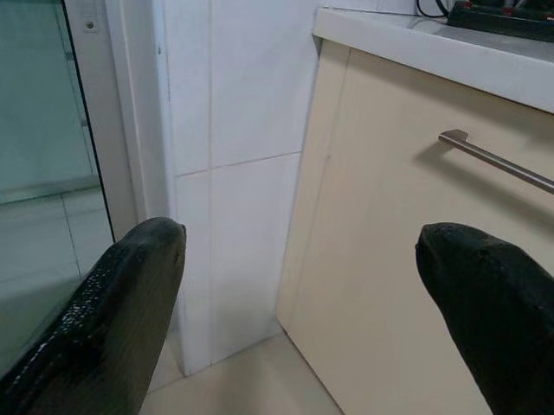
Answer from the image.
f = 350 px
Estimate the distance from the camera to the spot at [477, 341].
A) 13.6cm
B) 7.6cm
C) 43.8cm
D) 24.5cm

B

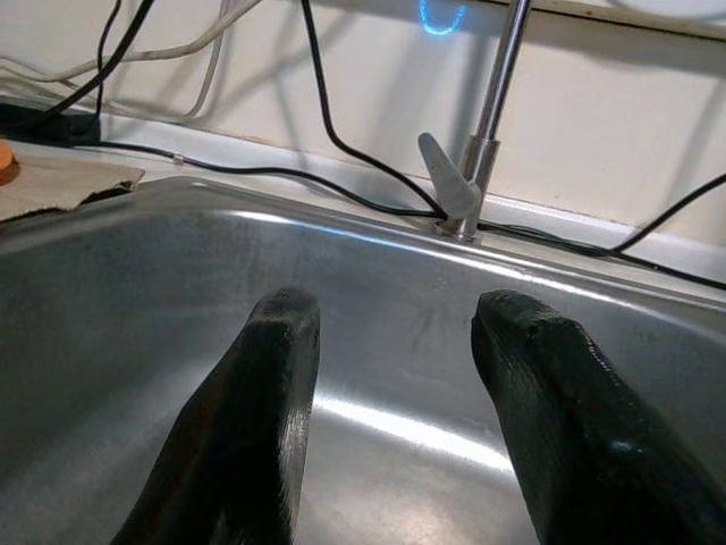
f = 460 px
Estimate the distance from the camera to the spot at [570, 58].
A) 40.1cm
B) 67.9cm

A

